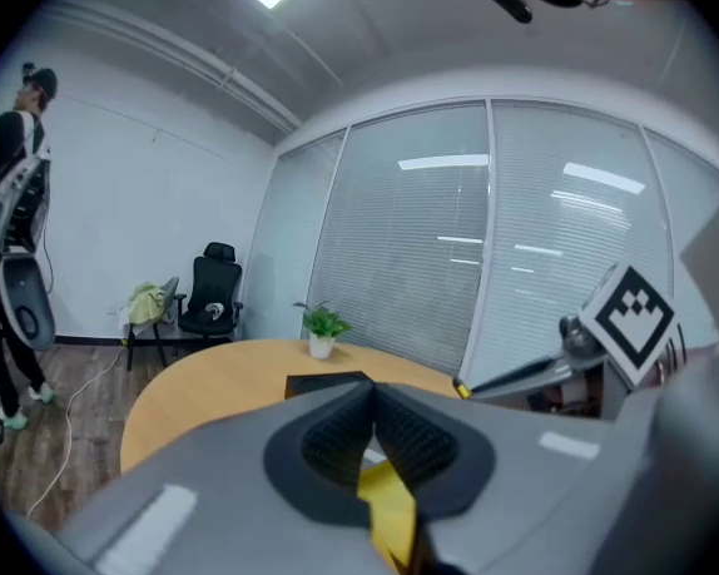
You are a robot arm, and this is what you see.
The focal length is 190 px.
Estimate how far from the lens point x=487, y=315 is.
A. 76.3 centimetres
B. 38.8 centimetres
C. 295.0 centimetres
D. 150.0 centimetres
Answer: A
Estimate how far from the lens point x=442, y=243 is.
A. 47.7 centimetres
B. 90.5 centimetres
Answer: B
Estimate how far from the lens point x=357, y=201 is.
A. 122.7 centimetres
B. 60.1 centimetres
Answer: A
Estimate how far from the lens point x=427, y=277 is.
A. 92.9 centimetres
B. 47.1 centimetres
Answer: A
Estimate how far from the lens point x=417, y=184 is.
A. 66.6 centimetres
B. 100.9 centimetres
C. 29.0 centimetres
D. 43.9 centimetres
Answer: B
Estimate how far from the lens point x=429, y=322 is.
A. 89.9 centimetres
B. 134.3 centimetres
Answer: A
